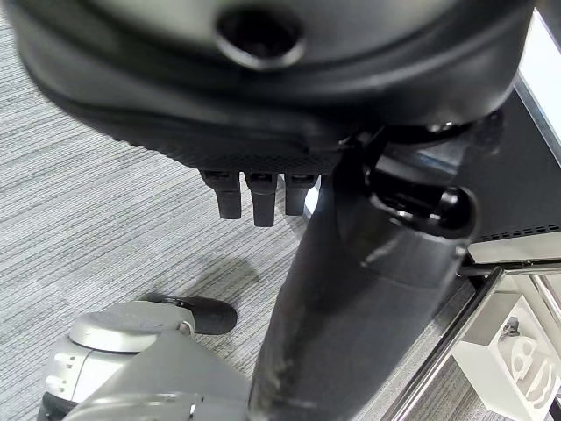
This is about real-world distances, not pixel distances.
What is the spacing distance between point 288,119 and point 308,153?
0.57 inches

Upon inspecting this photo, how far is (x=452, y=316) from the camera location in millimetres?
773

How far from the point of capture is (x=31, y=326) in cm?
48.5

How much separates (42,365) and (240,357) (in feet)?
1.200

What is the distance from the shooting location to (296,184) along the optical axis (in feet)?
0.399

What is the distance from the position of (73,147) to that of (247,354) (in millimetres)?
587

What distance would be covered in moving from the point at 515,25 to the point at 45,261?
0.707 metres

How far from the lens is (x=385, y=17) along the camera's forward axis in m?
0.041

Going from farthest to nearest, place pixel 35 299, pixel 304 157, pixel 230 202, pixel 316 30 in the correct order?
pixel 35 299 → pixel 230 202 → pixel 304 157 → pixel 316 30

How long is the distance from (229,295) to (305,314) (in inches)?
22.84

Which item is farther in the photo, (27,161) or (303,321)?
(27,161)

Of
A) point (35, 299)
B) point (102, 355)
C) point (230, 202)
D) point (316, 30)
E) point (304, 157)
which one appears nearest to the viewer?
point (316, 30)

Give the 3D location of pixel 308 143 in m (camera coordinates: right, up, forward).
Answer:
(0.003, 0.018, 0.061)

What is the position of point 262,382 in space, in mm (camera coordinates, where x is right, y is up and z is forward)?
(-11, -57, 94)

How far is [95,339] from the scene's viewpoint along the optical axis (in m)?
0.243

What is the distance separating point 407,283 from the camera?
0.213 ft

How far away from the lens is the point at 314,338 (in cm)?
7.6

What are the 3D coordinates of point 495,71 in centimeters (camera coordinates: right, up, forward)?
(3.5, 2.6, 4.6)

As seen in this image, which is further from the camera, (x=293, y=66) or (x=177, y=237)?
(x=177, y=237)

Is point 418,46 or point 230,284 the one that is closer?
point 418,46

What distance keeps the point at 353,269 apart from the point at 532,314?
908 mm

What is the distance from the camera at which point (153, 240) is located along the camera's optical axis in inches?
22.90

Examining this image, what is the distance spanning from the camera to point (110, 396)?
0.170 m
